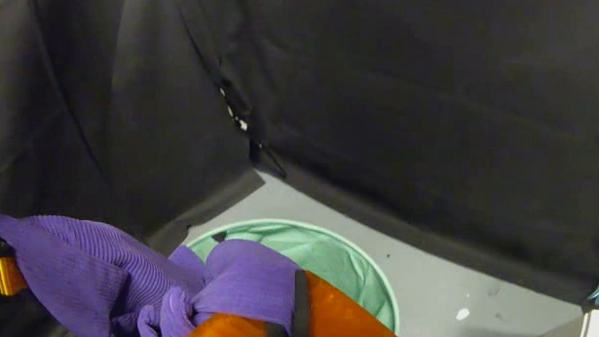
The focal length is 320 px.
Q: Camera distance of pixel (484,84)? Give it in cm. No need to be exact. Leave out the unit.
A: 51
Q: the pale floor at (477,295) further than 110 centimetres from cam
Write 1 for yes and 0 for no. Answer None if you can't see it.
A: 0
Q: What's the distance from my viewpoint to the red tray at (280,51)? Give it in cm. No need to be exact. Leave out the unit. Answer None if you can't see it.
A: None
